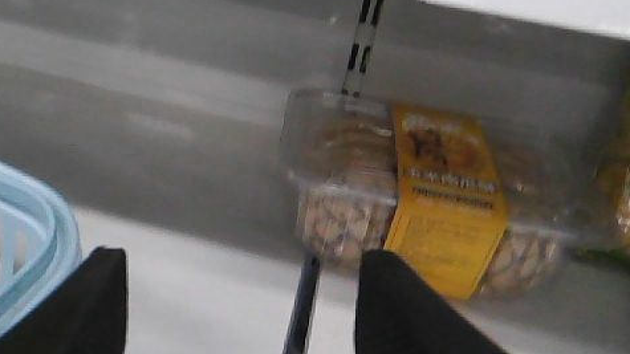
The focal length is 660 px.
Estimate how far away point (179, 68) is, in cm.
69.6
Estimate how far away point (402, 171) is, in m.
0.470
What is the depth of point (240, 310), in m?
0.465
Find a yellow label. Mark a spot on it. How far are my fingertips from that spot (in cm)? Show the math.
Where the fingertips would meet: pixel (247, 298), depth ≈ 12.0 cm
Yellow label: pixel (450, 223), depth ≈ 44.9 cm
Forward = object depth - fingertip depth = 44.9 - 12.0 = 32.9 cm
Right of the fingertips ≈ 13.8 cm
Down from the fingertips ≈ 3.0 cm
Straight-line distance = √(forward² + right² + down²) = √(32.9² + 13.8² + 3.0²) = 35.8 cm
